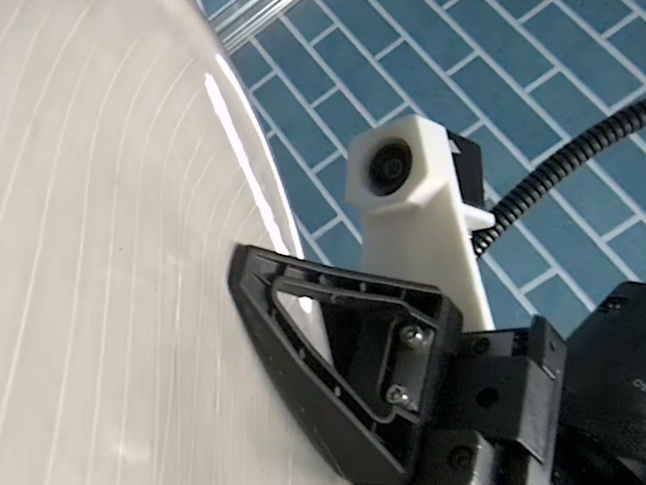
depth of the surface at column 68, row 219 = 10.9cm
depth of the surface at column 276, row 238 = 21.6cm
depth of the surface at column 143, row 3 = 13.6cm
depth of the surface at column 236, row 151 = 19.3cm
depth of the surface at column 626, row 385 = 27.6cm
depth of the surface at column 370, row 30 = 85.6cm
